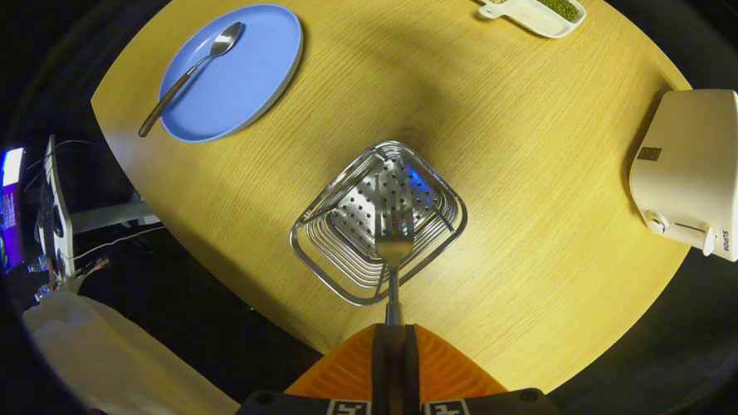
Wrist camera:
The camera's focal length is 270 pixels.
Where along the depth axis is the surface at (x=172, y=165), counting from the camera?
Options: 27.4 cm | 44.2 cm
27.4 cm

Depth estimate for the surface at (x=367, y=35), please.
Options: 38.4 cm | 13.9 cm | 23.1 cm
23.1 cm

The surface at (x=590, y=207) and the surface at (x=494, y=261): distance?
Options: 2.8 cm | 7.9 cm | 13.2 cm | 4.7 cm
13.2 cm

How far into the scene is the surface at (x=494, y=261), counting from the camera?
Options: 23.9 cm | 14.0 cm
23.9 cm

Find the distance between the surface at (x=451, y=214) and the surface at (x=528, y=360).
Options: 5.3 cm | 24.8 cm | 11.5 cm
24.8 cm

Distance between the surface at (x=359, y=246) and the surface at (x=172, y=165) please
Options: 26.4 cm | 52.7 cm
26.4 cm

